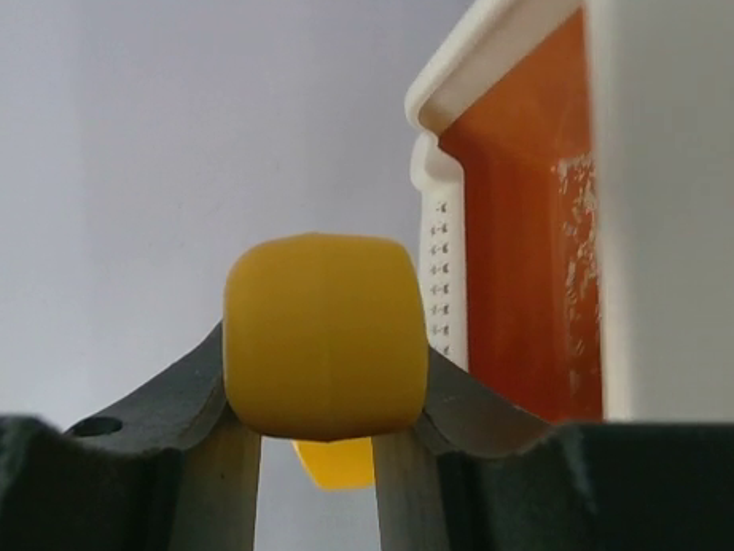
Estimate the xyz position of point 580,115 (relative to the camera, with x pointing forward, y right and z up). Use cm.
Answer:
(42.7, 14.4, 10.9)

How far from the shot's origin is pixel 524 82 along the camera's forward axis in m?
0.385

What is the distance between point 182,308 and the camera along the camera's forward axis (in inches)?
28.51

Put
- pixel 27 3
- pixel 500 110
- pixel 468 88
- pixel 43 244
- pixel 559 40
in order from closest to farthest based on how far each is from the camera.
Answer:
pixel 559 40, pixel 468 88, pixel 500 110, pixel 27 3, pixel 43 244

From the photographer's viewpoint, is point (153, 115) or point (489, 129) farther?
point (153, 115)

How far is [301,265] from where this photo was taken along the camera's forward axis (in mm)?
83

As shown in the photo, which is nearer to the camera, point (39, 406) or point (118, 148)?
point (118, 148)

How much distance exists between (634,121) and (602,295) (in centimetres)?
4.9

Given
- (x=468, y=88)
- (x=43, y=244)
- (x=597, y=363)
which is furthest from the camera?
(x=43, y=244)

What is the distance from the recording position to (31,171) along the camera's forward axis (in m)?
0.637

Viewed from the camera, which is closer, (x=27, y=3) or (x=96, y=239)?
(x=27, y=3)

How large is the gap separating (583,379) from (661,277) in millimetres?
339

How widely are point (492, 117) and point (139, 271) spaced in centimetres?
44.4

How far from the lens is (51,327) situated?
27.58 inches

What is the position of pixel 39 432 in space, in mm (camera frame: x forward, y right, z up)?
(36, -19, -9)

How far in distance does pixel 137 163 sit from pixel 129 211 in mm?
55

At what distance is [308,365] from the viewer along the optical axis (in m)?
0.080

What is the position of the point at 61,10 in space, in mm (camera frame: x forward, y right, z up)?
(590, -309, 268)

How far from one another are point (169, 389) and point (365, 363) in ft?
0.098

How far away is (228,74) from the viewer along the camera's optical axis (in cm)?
64.4

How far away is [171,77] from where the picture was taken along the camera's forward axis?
63.3cm

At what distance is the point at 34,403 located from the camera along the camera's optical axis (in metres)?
0.728
